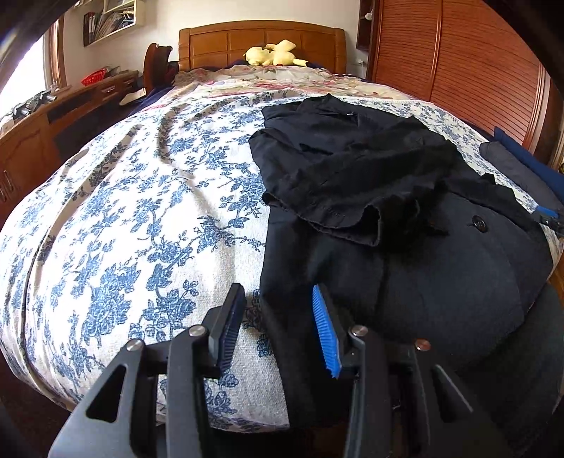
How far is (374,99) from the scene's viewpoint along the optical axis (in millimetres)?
705

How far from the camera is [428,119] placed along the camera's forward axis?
1.969ft

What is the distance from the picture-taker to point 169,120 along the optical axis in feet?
1.466

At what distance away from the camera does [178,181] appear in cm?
23.4

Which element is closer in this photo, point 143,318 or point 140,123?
point 143,318

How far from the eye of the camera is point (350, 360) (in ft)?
0.199

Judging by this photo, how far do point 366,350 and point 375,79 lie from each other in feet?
6.405

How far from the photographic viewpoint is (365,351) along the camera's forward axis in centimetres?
6.2

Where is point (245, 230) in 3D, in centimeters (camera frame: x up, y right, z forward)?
(0.3, -2.8, 17.2)

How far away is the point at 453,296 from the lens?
0.118 m

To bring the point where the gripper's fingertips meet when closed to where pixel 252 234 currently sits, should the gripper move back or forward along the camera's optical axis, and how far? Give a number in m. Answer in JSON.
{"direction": "forward", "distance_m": 0.039}

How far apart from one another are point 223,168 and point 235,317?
0.226m

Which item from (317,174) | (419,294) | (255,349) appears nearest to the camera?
(255,349)

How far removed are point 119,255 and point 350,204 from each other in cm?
19.5

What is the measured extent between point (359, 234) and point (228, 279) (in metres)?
0.094

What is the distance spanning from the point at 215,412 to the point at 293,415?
0.132 feet

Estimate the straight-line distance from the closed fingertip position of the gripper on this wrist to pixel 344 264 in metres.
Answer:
0.045

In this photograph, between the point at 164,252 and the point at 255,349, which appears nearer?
the point at 255,349

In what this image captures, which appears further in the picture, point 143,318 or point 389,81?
point 389,81

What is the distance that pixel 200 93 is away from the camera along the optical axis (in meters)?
0.752

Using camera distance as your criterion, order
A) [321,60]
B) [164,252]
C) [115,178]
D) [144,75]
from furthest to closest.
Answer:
[321,60]
[144,75]
[115,178]
[164,252]

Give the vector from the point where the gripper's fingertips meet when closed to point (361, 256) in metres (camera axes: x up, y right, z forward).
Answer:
(0.020, 0.057, 0.012)

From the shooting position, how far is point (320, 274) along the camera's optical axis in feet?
0.430

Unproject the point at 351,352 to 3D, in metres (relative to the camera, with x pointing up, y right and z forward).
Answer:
(-0.041, 0.025, 0.065)

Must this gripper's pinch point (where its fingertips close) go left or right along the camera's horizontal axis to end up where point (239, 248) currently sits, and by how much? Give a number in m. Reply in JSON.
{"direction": "left", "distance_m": 0.029}

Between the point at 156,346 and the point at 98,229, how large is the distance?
18.5 cm

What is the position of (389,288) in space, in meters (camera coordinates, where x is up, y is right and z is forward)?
(-0.036, 0.073, 0.129)
